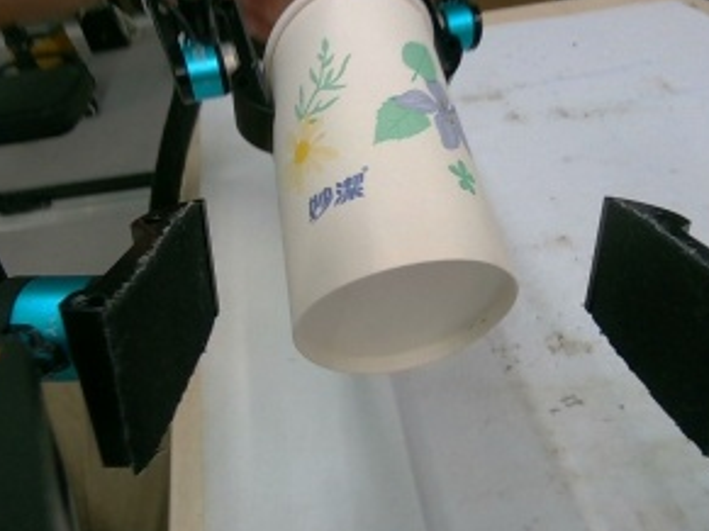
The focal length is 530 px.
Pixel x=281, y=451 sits 227 mm from the camera.
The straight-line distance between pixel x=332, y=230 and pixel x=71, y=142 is 1832 mm.
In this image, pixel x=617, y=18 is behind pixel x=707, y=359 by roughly 463 mm.
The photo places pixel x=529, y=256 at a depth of 298 mm.
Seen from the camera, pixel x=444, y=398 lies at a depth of 238 mm.
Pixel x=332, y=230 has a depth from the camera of 112 mm.
